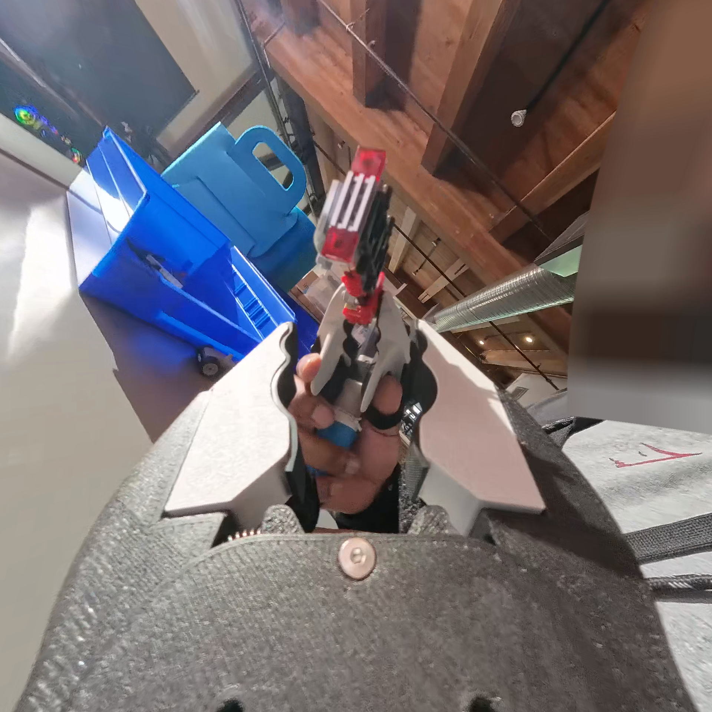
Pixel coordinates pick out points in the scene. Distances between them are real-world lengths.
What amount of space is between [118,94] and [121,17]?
64.9 centimetres

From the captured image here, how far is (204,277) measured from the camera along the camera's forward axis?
530 mm

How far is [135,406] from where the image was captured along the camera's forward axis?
0.205 metres

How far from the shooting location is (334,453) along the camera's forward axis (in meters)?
0.215

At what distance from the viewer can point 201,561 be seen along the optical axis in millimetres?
50

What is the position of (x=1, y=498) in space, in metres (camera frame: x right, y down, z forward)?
(-0.136, 0.055, 0.114)

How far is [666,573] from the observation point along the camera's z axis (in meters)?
0.163

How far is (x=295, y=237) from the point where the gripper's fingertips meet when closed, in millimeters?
591

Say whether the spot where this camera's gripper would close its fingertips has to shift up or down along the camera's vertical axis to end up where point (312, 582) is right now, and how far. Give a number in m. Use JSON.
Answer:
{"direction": "down", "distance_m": 0.052}

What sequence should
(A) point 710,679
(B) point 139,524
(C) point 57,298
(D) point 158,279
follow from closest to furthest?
1. (B) point 139,524
2. (A) point 710,679
3. (C) point 57,298
4. (D) point 158,279

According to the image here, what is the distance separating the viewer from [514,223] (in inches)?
131.75

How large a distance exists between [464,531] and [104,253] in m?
0.328

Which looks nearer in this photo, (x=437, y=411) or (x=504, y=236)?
(x=437, y=411)

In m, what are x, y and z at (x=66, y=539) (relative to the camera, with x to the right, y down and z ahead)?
(-0.116, 0.074, 0.120)

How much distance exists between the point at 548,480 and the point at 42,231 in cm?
42.8

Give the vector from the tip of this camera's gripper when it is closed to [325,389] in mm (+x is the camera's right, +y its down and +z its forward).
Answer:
(-24, 42, 76)

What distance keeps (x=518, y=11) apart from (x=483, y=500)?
3423 millimetres

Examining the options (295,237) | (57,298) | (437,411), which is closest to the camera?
(437,411)

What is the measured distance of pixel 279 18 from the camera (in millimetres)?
3787

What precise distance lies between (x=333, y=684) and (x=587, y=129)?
11.360 ft

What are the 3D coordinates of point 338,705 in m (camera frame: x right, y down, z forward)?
(-0.002, 0.043, 0.037)

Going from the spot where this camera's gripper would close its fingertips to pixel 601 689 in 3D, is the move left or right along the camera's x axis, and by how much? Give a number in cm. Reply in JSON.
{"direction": "right", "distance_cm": 3.1}

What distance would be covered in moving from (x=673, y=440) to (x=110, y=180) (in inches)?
21.33

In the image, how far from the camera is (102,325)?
245 mm

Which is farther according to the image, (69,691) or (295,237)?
(295,237)

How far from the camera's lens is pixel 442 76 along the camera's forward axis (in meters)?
2.985

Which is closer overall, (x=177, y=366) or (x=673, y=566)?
(x=673, y=566)
